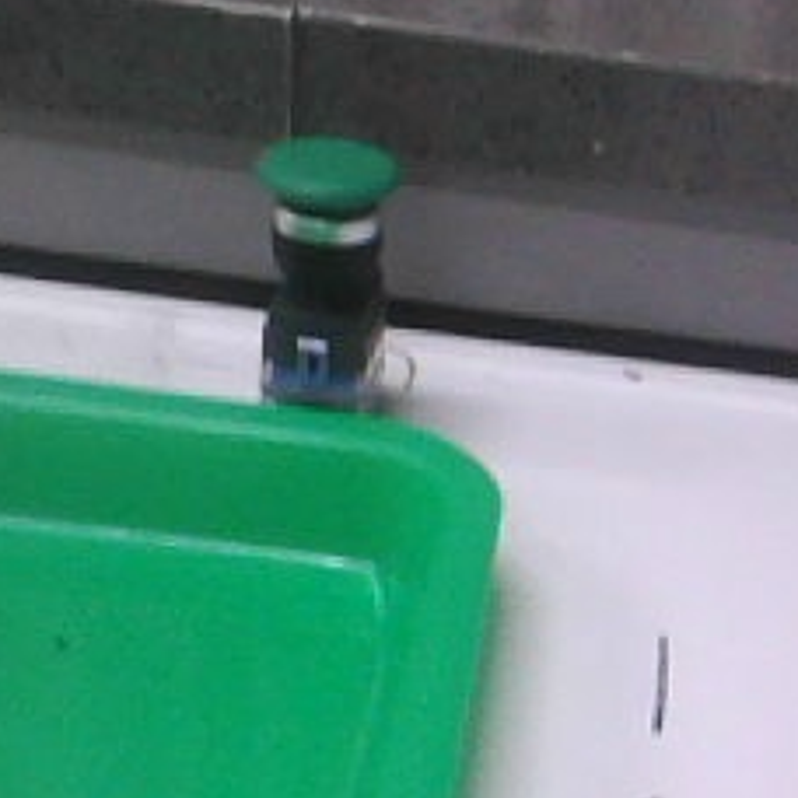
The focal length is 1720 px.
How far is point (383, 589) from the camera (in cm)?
42.0
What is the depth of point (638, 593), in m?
0.437
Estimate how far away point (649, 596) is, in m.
0.436
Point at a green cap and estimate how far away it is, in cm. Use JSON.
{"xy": [320, 176], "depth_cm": 44.8}
